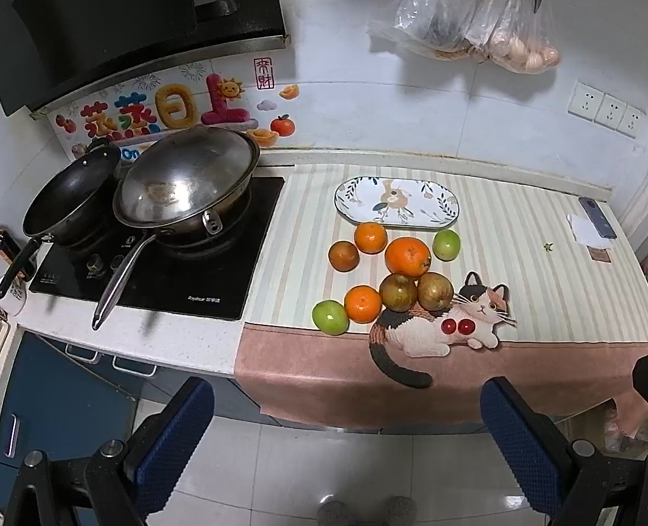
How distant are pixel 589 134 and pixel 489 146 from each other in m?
0.304

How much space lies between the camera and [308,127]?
765 mm

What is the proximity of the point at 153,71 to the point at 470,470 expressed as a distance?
158.9cm

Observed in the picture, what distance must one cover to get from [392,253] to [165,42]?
0.639 m

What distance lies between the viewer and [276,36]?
1.627 feet

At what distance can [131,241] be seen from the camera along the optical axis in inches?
27.62

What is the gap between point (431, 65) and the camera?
58.7cm

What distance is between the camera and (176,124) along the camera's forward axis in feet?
2.526

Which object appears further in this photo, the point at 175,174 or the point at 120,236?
the point at 120,236

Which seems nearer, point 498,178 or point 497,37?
point 497,37

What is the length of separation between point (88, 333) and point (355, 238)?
0.613m

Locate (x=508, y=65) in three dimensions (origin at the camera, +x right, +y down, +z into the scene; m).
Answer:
(0.354, -0.404, 0.483)

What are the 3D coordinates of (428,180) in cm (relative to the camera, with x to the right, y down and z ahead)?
(26.3, -21.5, 78.3)

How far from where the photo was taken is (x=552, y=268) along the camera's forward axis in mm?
593

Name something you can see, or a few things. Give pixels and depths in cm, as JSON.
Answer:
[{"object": "black frying pan", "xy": [73, 195], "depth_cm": 75.0}, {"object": "stove", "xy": [195, 264], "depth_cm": 64.7}, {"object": "lidded steel wok", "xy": [189, 184], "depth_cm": 52.7}]

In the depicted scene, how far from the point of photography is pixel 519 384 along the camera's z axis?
0.451m

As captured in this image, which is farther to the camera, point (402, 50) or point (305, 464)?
point (305, 464)

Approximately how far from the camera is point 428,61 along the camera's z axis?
58.0cm
